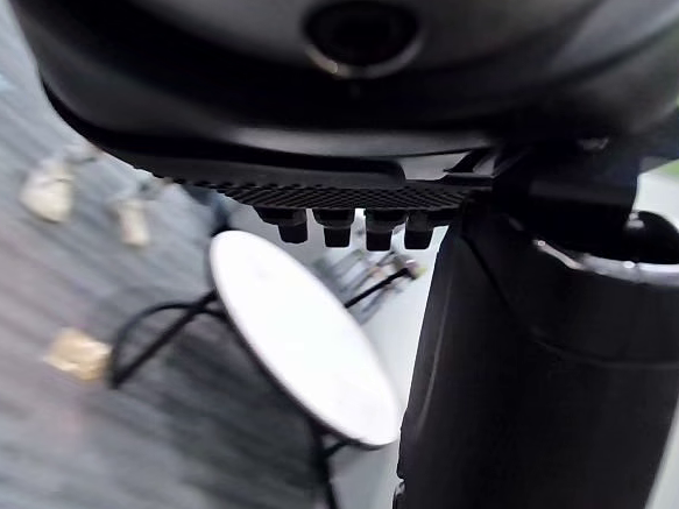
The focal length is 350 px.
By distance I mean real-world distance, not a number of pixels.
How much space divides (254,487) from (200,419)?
0.23 m

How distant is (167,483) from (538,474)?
0.94 metres

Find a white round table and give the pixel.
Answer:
[299,338]

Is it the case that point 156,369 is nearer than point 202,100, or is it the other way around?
point 202,100

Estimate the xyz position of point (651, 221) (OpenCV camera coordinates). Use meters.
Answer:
(0.046, -0.005, 0.049)

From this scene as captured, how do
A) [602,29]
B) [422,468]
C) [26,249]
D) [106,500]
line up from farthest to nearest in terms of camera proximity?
[26,249] → [106,500] → [422,468] → [602,29]

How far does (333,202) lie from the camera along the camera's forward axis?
0.08m

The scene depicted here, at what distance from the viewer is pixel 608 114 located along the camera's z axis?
48 mm

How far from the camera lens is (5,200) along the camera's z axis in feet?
3.15

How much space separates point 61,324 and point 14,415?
9.56 inches

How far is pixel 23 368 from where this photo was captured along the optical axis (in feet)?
2.31

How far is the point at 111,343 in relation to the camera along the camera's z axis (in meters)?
0.90

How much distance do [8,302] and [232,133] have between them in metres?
1.01

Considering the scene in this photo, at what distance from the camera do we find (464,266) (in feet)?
0.19

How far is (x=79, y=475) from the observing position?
0.65 m

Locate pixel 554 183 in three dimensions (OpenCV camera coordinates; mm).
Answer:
(32, -11, 51)

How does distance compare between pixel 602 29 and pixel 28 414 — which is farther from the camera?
pixel 28 414

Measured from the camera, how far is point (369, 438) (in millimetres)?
791
